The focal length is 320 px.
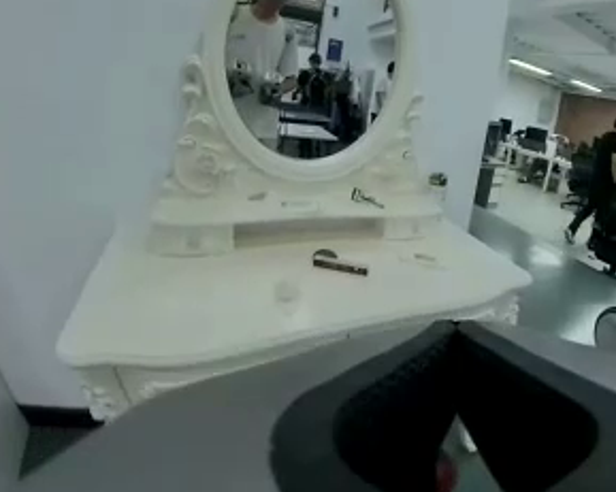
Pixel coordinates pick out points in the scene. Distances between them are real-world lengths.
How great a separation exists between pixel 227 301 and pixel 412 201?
22.82 inches

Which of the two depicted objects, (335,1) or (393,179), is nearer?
(335,1)

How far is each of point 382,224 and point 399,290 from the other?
0.258 m

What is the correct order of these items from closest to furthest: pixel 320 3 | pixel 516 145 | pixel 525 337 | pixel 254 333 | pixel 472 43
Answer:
pixel 525 337 → pixel 254 333 → pixel 320 3 → pixel 472 43 → pixel 516 145

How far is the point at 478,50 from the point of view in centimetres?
80.2

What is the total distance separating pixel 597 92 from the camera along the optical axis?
3120 millimetres

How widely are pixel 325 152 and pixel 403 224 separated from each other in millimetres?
299

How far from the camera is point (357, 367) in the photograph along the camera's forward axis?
8.7 cm

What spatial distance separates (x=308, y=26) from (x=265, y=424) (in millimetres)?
871

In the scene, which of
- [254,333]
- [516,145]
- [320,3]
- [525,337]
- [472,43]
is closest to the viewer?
[525,337]

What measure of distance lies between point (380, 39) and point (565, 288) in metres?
2.490

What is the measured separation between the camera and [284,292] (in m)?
0.684

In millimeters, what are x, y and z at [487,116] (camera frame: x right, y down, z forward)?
(595, -444, 926)

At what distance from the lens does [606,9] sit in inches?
60.43

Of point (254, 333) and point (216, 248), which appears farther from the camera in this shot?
point (216, 248)

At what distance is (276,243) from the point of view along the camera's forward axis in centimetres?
86.5

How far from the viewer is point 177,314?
24.20 inches

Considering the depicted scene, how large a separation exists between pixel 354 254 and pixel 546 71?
14.659ft

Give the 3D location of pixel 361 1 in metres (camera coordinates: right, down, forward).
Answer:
(0.089, -0.638, 0.703)

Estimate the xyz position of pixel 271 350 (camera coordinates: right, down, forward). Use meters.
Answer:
(-0.063, 0.168, 0.562)

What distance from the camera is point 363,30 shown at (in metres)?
0.747

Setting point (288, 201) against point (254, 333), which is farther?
point (288, 201)

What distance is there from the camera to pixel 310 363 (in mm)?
92
